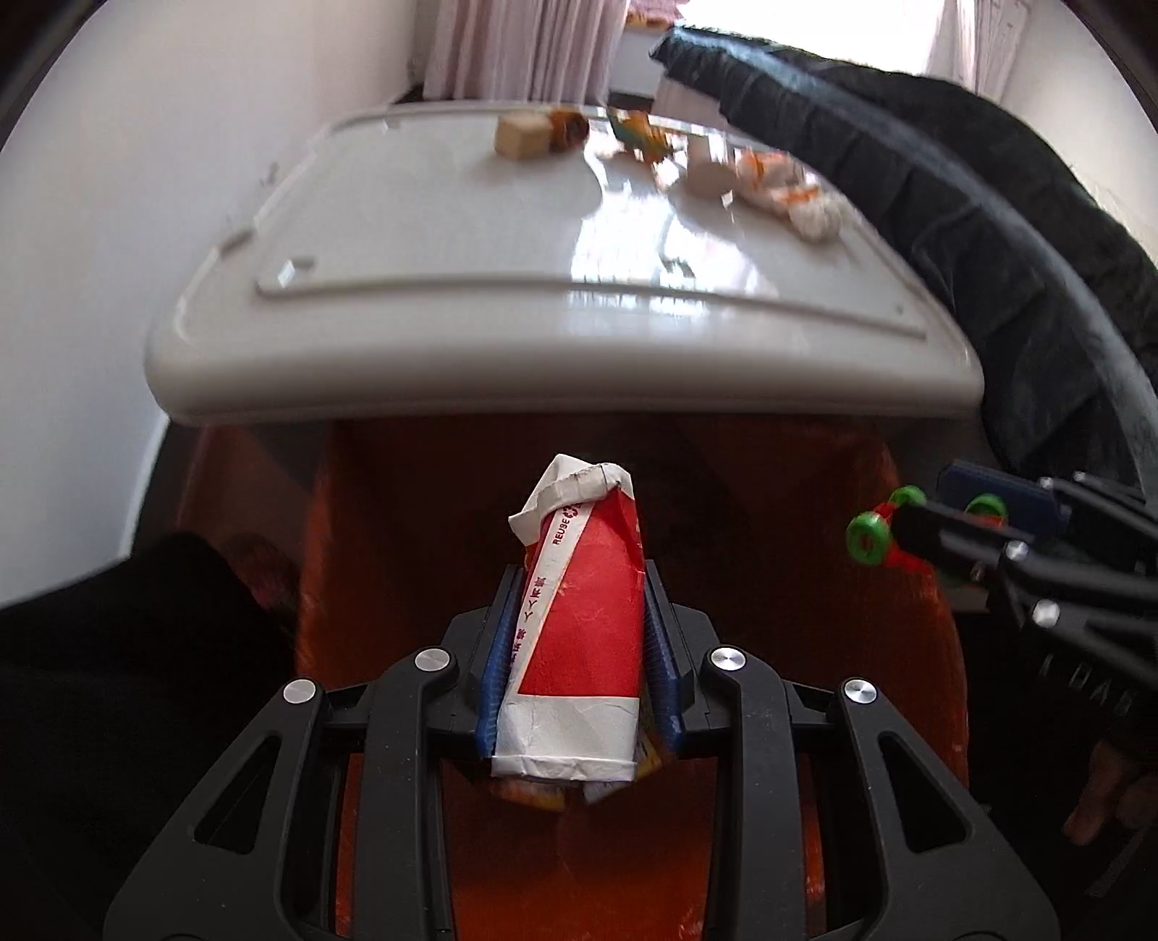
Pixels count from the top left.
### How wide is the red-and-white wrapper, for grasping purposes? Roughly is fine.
around 3 cm

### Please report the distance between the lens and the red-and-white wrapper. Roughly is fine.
around 8 cm

